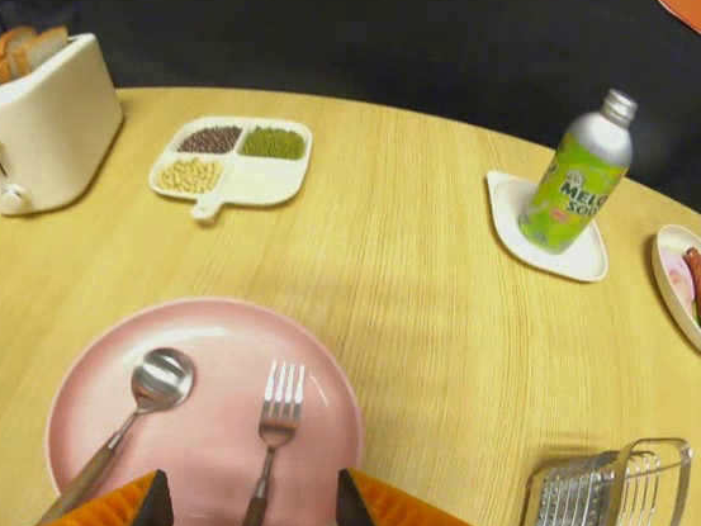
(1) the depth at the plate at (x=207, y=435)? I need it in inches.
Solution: 9.4 in
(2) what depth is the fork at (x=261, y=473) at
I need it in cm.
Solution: 22.5 cm
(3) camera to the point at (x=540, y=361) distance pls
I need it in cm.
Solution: 31.1 cm
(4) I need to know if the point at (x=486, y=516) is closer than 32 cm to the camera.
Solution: yes
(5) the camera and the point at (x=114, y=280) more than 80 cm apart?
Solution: no
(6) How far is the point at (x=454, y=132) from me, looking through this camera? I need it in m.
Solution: 0.535 m
